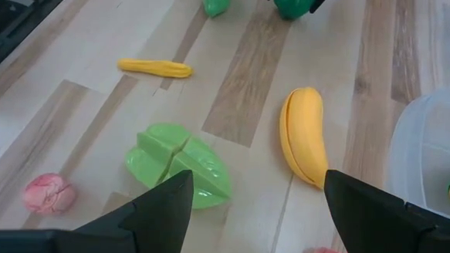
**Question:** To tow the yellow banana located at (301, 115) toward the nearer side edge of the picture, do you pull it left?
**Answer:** no

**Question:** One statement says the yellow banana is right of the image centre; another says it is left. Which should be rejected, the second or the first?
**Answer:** the second

